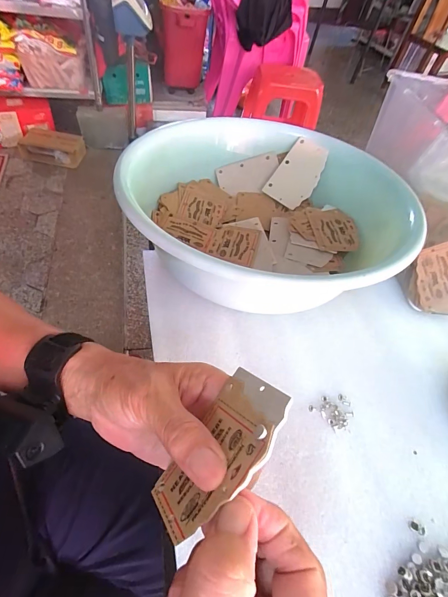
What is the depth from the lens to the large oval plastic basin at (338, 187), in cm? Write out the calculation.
Edge pixels: (118, 204), (425, 230)
Real size across the view ≈ 33.9 cm
Size in the image = √((425 - 118)² + (230 - 204)²) = 308 px
Focal length ≈ 320 px
Distance = focal length · real size / size in the image = 320 · 33.9 / 308 = 35.2 cm
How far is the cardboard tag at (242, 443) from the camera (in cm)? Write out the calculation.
Edge pixels: (282, 391), (173, 545)
Real size across the view ≈ 9.7 cm
Size in the image = √((282 - 173)² + (545 - 391)²) = 189 px
Distance = focal length · real size / size in the image = 320 · 9.7 / 189 = 16.4 cm
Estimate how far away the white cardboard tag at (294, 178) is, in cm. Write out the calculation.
Edge pixels: (318, 144), (279, 203)
Real size across the view ≈ 9.2 cm
Size in the image = √((318 - 279)² + (203 - 144)²) = 71 px
Distance = focal length · real size / size in the image = 320 · 9.2 / 71 = 41.5 cm
